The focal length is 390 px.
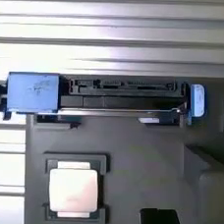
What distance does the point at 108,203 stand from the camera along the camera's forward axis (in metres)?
0.352

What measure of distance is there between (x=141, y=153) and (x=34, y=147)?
0.320 feet

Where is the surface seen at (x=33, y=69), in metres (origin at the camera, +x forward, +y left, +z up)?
(0.362, 0.073, 0.040)

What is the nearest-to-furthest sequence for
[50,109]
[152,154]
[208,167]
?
[50,109], [208,167], [152,154]

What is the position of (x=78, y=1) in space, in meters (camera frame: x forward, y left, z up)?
(0.358, 0.030, 0.102)

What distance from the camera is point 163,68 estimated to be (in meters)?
0.354

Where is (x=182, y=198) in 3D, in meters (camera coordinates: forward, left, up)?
(0.347, -0.064, -0.079)

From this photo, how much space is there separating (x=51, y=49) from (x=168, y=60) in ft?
0.355

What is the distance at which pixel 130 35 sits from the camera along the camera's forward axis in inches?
13.98

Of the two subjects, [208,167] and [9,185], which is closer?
[208,167]

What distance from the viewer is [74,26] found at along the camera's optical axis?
14.12 inches

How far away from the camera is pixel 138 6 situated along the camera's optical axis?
1.163 feet

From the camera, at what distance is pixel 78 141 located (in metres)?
0.352

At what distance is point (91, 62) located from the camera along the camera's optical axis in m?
0.358

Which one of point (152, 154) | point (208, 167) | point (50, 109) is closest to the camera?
point (50, 109)

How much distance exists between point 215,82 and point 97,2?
0.426 feet

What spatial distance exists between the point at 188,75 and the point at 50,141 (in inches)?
5.47

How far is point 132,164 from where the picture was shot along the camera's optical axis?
35.0 cm

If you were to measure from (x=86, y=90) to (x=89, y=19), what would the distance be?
172 mm

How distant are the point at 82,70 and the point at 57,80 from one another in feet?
0.535

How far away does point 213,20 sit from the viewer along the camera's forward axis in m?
0.350

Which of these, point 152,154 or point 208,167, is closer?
point 208,167

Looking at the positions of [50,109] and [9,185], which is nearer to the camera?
[50,109]
